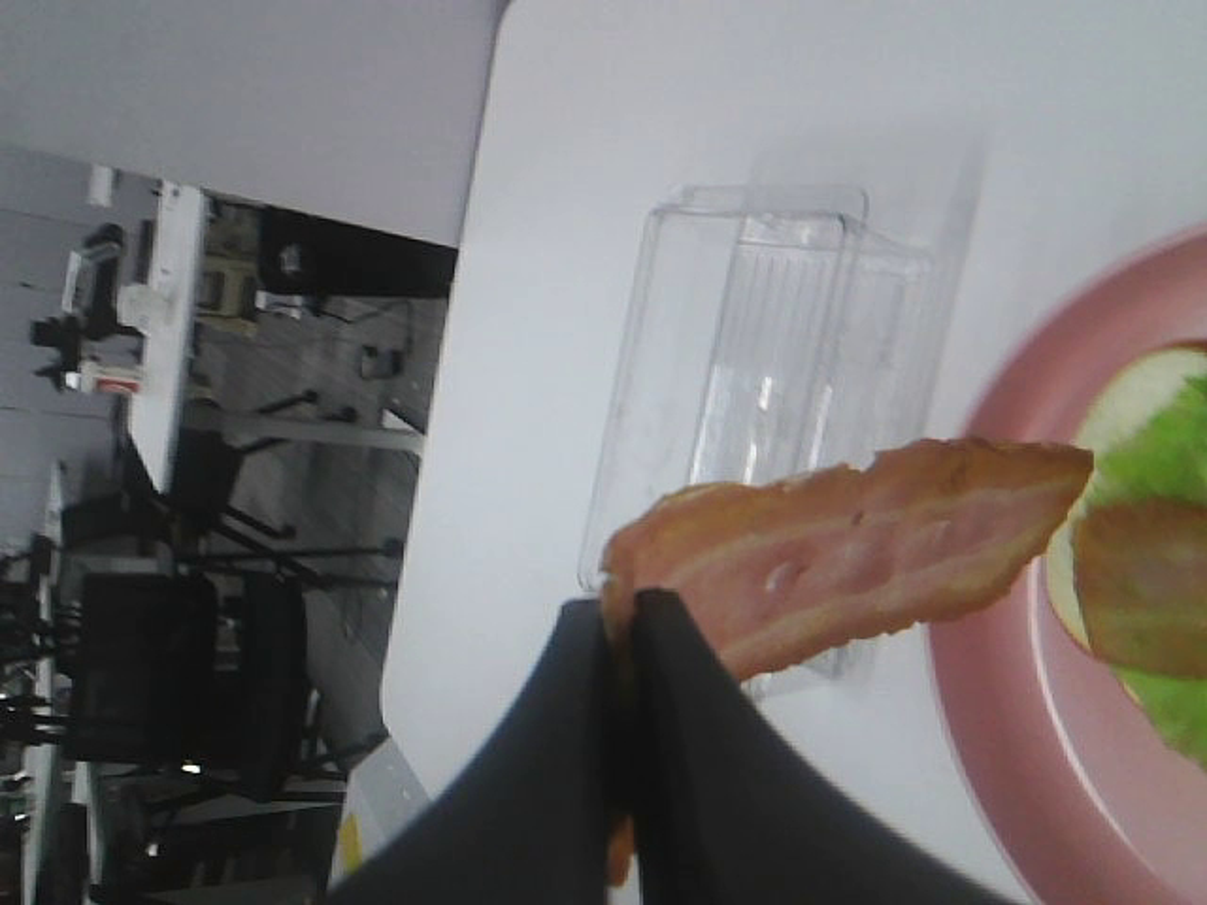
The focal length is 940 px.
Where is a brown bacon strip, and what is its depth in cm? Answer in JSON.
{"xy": [1138, 551], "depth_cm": 25.9}
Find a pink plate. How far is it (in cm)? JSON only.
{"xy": [1096, 809], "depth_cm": 28.7}
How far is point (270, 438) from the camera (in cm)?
294.4
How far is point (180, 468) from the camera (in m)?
2.72
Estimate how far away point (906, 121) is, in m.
0.39
